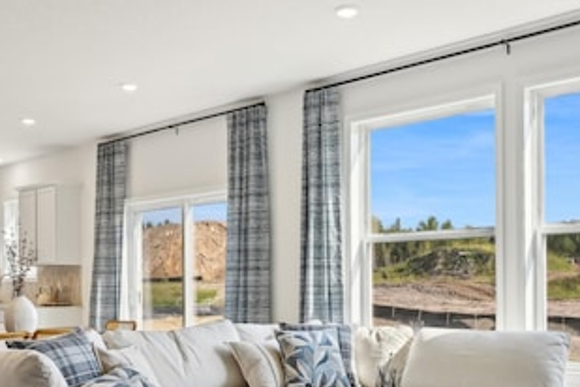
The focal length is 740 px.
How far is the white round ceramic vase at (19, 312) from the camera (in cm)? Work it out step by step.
Edge pixels: (21, 294), (21, 333)
Physical size: about 29.9 cm
Size in pixels = 333 - 294 = 39 px
Distance from the camera = focal length * physical size / size in pixels = 740 * 29.9 / 39 = 567.3 cm
